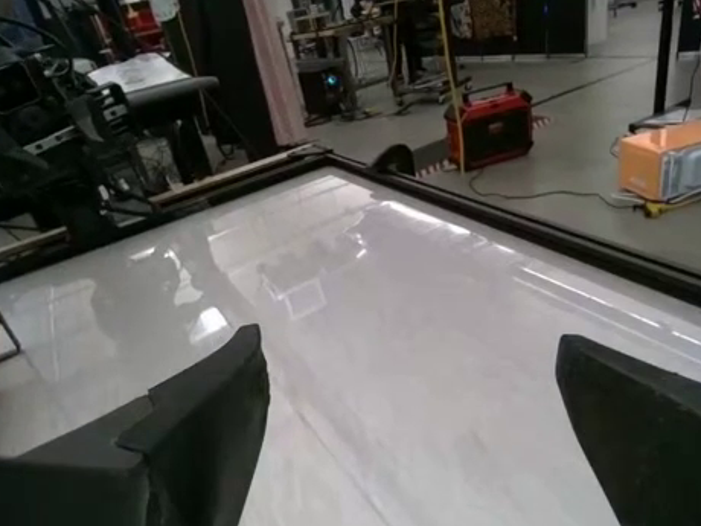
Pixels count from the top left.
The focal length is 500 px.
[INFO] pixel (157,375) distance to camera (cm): 41.3
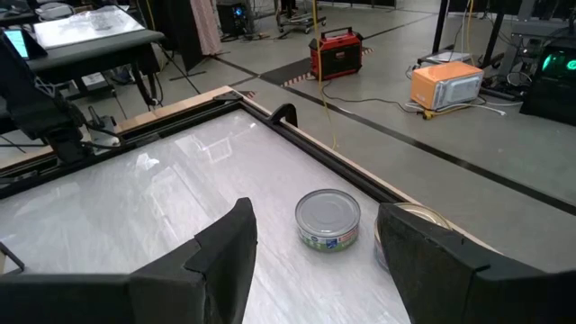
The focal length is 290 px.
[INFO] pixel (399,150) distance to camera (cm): 194.1
